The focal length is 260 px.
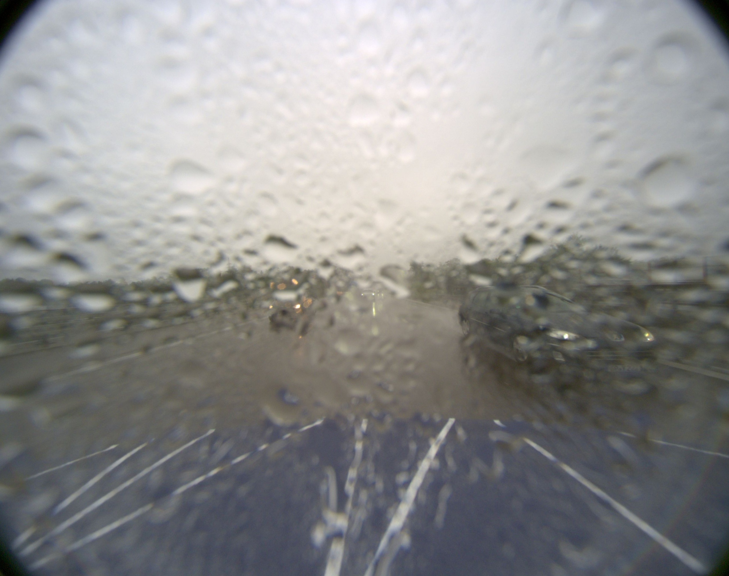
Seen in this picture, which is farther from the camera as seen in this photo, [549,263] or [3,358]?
[549,263]

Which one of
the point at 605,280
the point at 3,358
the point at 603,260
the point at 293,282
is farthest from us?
the point at 293,282

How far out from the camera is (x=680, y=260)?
22277mm

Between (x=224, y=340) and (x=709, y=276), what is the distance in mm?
34509

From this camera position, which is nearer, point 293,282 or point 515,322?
point 515,322

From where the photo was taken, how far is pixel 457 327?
7959 millimetres

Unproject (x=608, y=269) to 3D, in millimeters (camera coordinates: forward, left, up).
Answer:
(28923, -27379, 2464)

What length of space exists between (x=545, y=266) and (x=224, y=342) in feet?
160

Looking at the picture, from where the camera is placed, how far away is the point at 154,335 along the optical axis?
10.1 metres

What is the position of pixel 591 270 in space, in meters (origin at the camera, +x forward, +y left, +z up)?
(31.29, -27.60, 2.44)

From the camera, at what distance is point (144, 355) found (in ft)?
23.2

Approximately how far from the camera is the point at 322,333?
9618 millimetres

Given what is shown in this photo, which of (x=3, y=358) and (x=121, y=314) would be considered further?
(x=121, y=314)

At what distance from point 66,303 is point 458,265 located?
86.9 meters

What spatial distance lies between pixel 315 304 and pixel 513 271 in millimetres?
47157

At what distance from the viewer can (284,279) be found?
2032 inches

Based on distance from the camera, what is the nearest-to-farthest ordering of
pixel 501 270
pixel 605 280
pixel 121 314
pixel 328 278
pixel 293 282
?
pixel 121 314 → pixel 605 280 → pixel 293 282 → pixel 501 270 → pixel 328 278

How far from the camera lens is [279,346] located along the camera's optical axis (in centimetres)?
772

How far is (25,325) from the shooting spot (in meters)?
7.40

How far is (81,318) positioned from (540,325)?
47.0ft

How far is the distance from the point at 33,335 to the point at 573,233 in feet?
170

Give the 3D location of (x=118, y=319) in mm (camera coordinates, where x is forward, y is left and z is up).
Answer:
(11176, 10819, -1264)

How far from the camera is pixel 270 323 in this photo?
42.8 ft
